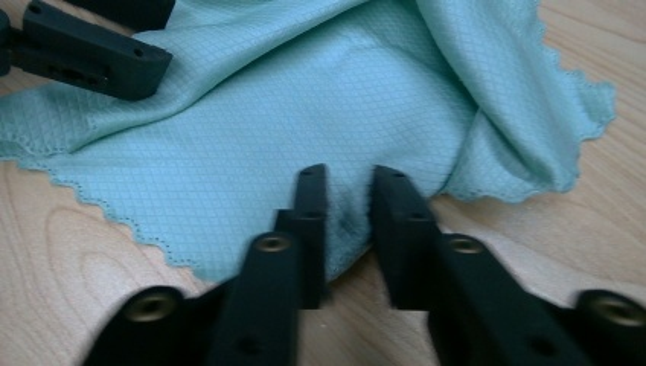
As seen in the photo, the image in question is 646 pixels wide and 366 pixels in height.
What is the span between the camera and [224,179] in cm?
10.2

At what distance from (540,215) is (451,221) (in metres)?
0.036

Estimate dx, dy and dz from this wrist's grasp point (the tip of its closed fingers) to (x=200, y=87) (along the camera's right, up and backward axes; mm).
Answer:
(-51, 40, -3)

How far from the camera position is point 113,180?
102mm

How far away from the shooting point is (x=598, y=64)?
0.141 meters

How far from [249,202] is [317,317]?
41 millimetres

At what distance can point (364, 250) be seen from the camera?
9.4 cm

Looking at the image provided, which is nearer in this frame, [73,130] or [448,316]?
[448,316]

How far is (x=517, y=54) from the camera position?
0.333 feet

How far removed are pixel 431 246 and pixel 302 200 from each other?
3.1 centimetres

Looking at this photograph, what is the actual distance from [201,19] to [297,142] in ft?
0.252

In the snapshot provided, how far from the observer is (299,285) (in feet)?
0.202

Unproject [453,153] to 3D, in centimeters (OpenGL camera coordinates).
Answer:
(3.9, 0.9, -10.0)

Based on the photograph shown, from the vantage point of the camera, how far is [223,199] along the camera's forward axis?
0.099 metres

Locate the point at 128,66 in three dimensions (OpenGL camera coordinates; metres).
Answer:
(-0.056, 0.034, -0.096)

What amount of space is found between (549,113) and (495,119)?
0.019 meters

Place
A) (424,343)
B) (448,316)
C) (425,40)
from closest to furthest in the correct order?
(448,316) → (424,343) → (425,40)

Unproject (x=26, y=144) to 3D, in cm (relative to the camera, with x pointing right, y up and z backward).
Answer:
(-9.8, 1.3, -10.9)

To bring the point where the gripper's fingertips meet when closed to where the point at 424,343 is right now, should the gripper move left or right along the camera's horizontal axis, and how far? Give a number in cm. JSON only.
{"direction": "right", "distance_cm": 2.1}

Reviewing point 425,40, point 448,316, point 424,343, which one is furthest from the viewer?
point 425,40

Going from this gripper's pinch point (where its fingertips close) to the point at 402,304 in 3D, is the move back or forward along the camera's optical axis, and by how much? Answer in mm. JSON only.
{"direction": "back", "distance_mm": 36}

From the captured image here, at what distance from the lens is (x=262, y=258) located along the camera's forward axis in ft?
0.212

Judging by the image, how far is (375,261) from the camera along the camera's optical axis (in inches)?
3.72

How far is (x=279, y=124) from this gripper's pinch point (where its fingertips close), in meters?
0.035

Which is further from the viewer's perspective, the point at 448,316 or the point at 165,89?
the point at 165,89
